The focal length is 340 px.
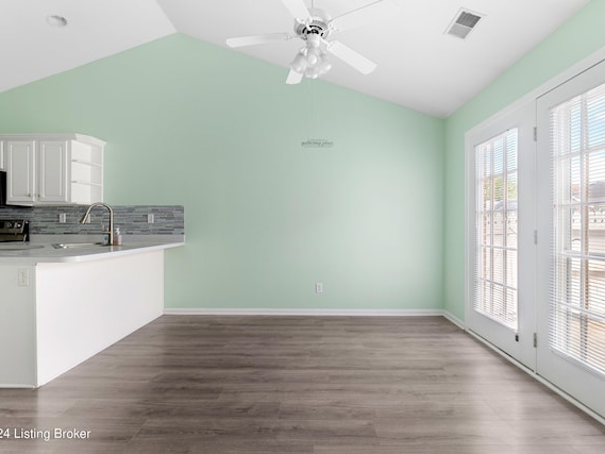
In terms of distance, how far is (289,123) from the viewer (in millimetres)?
4111

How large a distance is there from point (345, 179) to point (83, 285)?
9.18 ft

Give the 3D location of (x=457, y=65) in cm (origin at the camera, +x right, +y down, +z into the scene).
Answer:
(134, -139, 292)

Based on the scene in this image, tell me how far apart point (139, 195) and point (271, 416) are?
320 cm

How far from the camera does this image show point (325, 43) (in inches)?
79.5

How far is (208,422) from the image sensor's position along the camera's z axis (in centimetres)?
188

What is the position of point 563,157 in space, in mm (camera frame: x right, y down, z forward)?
(1665, -442, 2145)

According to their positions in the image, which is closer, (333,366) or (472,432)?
(472,432)

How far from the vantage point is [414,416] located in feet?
6.30

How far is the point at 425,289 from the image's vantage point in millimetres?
4090

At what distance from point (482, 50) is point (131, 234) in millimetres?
4040

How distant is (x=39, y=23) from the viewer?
3377 millimetres

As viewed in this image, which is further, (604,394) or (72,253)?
(72,253)

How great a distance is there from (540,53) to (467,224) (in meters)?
1.64

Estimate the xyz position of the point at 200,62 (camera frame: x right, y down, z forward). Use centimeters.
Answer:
(-122, -198, 415)

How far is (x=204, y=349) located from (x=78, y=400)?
1.00m

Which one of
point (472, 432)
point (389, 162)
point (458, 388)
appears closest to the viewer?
point (472, 432)

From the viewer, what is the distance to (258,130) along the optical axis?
13.5 feet

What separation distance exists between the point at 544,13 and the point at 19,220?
5371mm

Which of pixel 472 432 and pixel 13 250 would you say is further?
pixel 13 250

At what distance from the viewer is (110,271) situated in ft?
10.4

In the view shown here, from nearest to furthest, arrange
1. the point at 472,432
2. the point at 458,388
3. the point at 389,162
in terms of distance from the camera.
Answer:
the point at 472,432
the point at 458,388
the point at 389,162

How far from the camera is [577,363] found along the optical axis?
1.99 metres
